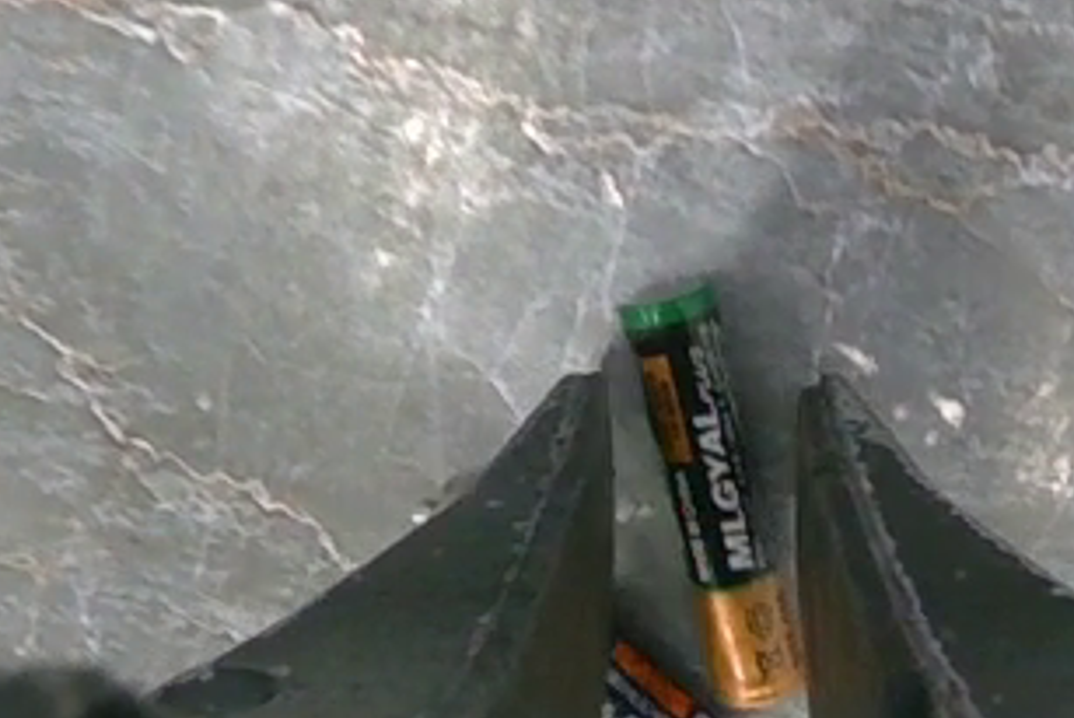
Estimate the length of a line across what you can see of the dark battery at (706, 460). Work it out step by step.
Real size ≈ 4.2 cm
Edge pixels: (665, 300), (768, 704)
Size in pixels = √((768 - 665)² + (704 - 300)²) = 417 px
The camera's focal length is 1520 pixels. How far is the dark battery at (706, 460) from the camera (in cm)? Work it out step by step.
Distance = focal length × real size / size in pixels = 1520 × 4.2 / 417 = 15.3 cm
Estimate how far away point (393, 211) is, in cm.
15.4
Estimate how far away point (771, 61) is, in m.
0.149
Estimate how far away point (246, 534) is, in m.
0.161
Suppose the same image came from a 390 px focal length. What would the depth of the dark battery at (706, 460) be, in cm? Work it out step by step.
Distance = focal length × real size / size in pixels = 390 × 4.2 / 417 = 3.9 cm
